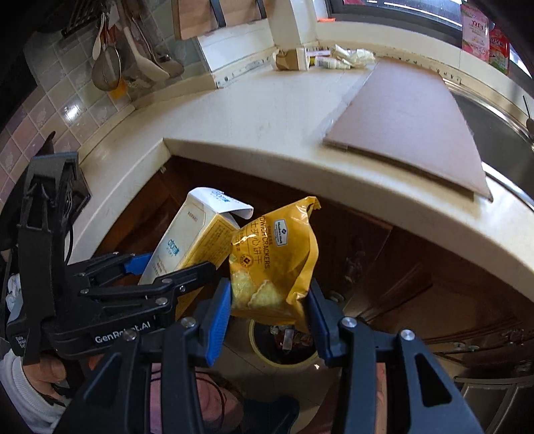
Of the round trash bin at (254, 344) and the yellow cracker bag at (274, 254), the one farther from the camera is the round trash bin.
From the image, the width of the yellow cracker bag at (274, 254) is estimated at 2.0 in.
The brown paper carton at (290, 58) has a depth from the camera of 12.2 in.
Depth-wise, of the cardboard sheet at (407, 110) and the small bottle at (329, 62), the nearer is the cardboard sheet.
In the real scene, the yellow cracker bag at (274, 254) and the cardboard sheet at (407, 110) are separated by 9.1 in, point to point.
